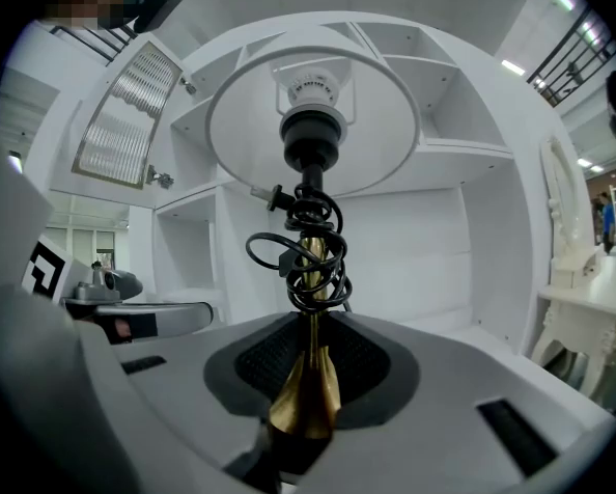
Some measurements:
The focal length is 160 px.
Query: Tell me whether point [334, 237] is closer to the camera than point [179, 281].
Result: Yes.
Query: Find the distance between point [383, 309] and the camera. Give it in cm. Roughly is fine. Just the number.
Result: 49
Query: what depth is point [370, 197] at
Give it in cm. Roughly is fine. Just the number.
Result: 49
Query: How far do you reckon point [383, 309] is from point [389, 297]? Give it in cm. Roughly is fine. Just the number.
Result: 5
